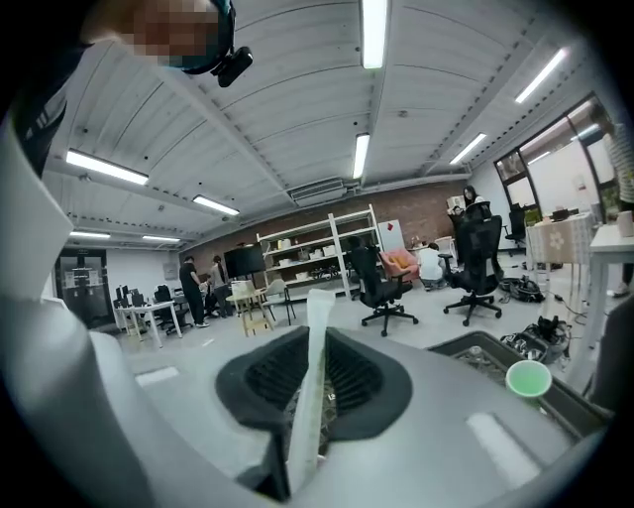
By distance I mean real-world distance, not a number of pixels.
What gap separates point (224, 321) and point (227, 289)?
937 millimetres

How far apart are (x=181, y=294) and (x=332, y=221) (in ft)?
20.850

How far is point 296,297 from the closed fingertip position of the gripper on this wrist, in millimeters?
4004

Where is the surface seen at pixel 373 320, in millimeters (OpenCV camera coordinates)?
(780, 927, 1889)

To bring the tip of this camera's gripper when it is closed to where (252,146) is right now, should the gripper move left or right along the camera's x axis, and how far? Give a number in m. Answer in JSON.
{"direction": "left", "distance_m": 1.040}

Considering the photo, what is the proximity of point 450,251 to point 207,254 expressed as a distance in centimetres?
773.8

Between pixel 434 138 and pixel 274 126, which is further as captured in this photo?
pixel 434 138

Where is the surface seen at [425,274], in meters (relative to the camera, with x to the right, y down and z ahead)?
(1.972, 0.376, 2.370)

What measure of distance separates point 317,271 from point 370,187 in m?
2.704

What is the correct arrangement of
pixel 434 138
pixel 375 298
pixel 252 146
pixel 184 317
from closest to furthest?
pixel 375 298, pixel 252 146, pixel 434 138, pixel 184 317

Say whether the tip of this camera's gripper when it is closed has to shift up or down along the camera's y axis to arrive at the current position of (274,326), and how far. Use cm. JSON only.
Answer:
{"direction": "down", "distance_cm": 126.6}

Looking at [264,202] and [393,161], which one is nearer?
[393,161]

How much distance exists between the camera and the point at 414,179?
11.708 feet

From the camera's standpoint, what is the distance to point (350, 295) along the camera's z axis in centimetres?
342.1

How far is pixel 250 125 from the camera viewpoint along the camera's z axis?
1.596 metres

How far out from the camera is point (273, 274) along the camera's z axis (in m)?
4.190

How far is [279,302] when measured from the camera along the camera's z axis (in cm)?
255.9

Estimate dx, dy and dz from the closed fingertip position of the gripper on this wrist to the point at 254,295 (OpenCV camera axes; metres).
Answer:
(-0.808, 0.480, 1.697)

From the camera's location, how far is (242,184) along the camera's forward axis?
2926mm

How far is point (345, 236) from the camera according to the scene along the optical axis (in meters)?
3.736

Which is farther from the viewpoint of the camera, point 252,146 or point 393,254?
point 393,254

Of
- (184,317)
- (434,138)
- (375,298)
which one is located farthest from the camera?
(184,317)

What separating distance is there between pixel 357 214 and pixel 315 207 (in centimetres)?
140.7

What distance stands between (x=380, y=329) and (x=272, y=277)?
3.299m

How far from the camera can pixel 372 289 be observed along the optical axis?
63.49 inches

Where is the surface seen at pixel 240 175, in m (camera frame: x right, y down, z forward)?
(-1.552, -1.581, 2.610)

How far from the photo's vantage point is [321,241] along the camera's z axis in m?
3.675
